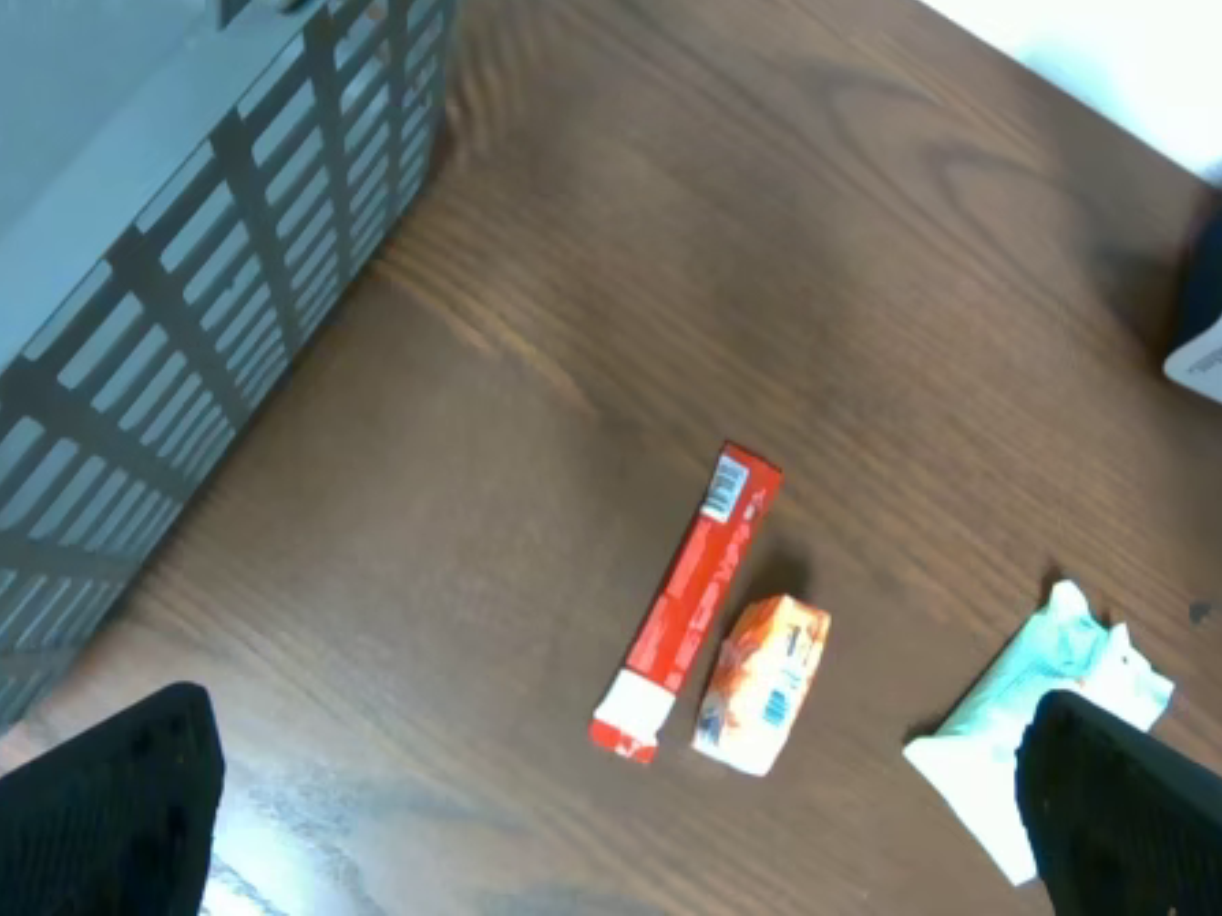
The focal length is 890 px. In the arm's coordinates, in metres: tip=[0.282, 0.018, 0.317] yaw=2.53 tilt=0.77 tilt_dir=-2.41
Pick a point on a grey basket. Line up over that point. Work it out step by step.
Grey basket: pixel (28, 422)
Spot straight below the gripper: (469, 696)
Offset right in the image ≈ -0.117 m
Offset up in the image ≈ 0.064 m
Image right, in the arm's axes = (cos(yaw), sin(yaw)) = (cos(2.53), sin(2.53)) = (-0.819, 0.574)
Image up, in the arm's axes = (-sin(yaw), cos(yaw)) = (-0.574, -0.819)
Move = offset right × image right + offset up × image up = -0.117 × (-0.819, 0.574) + 0.064 × (-0.574, -0.819) = (0.059, -0.120) m
Target = tip + move = (0.282, 0.018) + (0.059, -0.120) = (0.341, -0.102) m
Length of the move = √(0.059² + (-0.120)²) = 0.134 m
Lined up before the move (within 0.02 m)? 0.134 ≥ 0.02, so no
